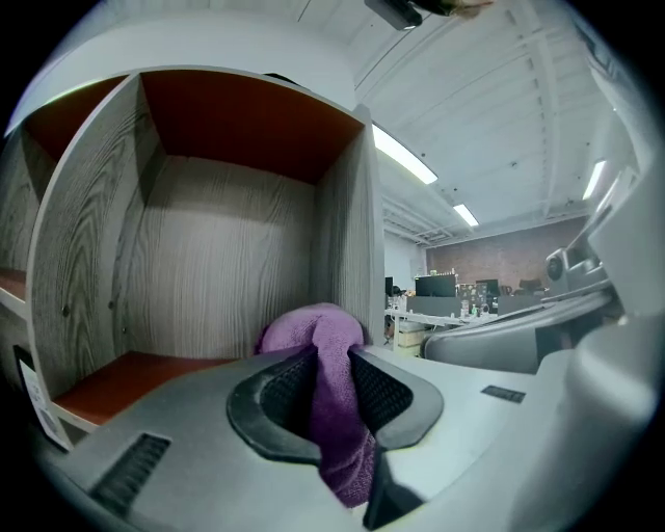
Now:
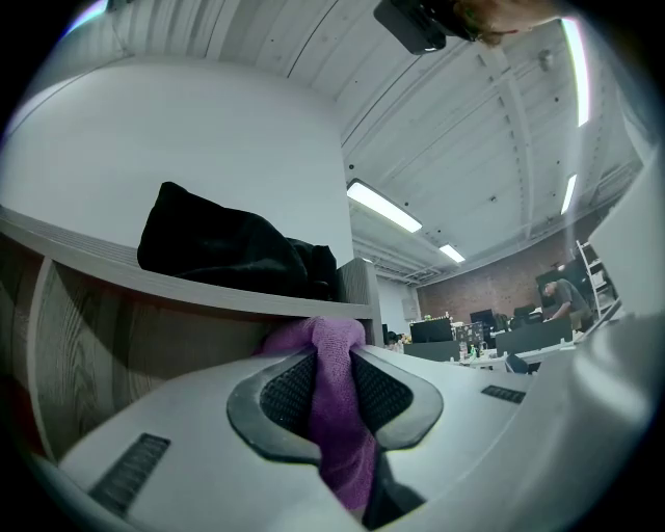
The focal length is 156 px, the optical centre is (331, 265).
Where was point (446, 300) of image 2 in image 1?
[454, 265]
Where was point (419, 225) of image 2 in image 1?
[434, 177]
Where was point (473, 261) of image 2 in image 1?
[486, 228]
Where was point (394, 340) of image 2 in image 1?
[398, 294]
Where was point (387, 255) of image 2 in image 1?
[398, 208]
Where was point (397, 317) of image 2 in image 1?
[403, 274]
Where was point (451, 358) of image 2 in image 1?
[452, 314]
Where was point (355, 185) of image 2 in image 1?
[370, 127]
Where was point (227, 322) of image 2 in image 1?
[245, 168]
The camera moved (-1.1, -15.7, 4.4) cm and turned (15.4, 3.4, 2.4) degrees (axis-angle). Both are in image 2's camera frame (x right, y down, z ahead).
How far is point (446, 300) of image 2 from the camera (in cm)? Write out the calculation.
Same point in image 1: (454, 265)
Lens distortion: too large to triangulate
Estimated depth ≈ 405.7 cm
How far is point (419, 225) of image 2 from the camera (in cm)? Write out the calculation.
Same point in image 1: (434, 177)
Lens distortion: too large to triangulate
Estimated depth ≈ 187.0 cm
